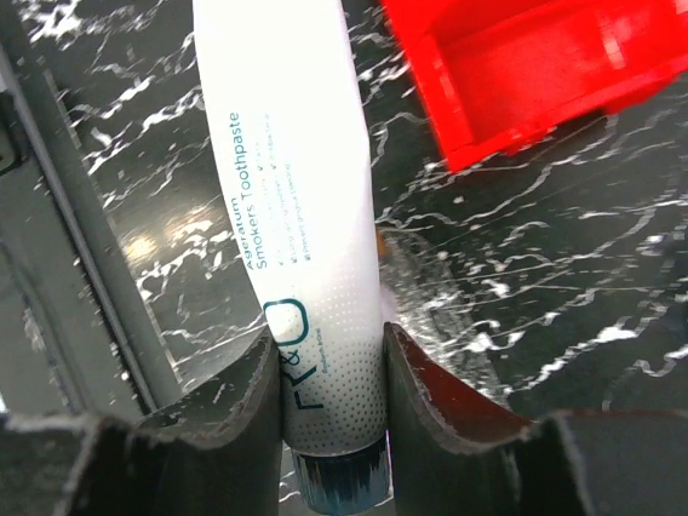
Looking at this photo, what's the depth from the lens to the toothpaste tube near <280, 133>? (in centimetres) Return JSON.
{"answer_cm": 11.1}
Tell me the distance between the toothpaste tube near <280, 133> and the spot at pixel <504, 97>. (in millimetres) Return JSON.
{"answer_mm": 344}
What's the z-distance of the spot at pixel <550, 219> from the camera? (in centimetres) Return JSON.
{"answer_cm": 39.6}
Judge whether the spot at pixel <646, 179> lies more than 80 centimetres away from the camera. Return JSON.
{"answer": false}
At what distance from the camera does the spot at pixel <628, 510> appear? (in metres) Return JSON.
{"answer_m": 0.030}
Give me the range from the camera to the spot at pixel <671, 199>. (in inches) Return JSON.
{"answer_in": 15.3}
